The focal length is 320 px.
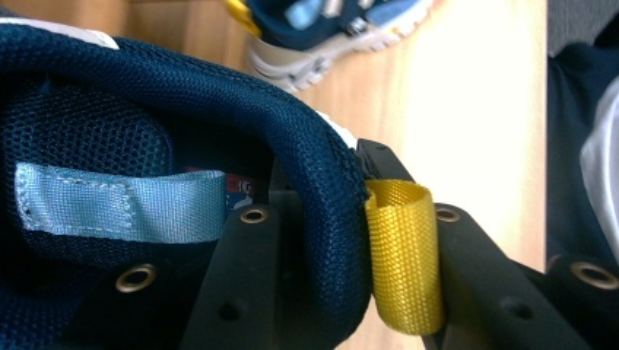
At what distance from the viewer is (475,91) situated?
1.081ft

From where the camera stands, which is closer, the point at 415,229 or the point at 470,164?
the point at 415,229

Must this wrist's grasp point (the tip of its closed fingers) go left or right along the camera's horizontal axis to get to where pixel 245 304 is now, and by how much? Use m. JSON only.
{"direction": "left", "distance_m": 0.020}

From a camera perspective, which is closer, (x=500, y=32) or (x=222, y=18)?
(x=500, y=32)

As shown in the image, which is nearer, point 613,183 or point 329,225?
point 329,225

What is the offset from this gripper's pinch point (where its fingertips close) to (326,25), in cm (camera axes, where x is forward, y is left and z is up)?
(15.1, -0.4, 13.3)

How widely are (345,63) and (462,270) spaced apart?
1.061 feet

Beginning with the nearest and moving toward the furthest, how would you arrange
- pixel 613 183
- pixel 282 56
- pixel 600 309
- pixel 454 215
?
pixel 600 309 < pixel 454 215 < pixel 282 56 < pixel 613 183

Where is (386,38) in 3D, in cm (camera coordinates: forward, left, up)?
(32.2, -7.8, 13.9)

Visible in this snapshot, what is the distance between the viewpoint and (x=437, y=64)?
1.106 ft

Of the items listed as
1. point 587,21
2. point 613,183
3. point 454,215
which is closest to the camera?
point 454,215

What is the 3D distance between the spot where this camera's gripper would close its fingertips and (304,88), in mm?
241

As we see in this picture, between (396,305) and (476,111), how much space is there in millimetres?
317

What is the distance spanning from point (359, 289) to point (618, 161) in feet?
1.273

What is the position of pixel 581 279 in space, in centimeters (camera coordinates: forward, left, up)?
(6.0, -5.2, -2.0)

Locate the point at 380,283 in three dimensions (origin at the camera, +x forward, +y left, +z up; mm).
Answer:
(70, -16, -24)

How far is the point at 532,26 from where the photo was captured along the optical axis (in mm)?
328

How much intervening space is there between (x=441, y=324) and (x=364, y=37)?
0.946 feet

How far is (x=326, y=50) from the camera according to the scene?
292mm

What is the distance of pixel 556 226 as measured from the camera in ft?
1.101

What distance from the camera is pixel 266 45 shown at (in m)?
0.279

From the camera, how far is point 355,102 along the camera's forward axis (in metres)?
0.345

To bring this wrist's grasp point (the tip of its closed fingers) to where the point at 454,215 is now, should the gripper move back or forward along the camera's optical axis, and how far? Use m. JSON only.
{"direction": "back", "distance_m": 0.034}

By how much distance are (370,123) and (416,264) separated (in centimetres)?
28.8

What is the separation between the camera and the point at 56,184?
90mm

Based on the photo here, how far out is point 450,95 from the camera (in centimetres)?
33.2

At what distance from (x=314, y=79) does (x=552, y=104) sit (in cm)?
28.0
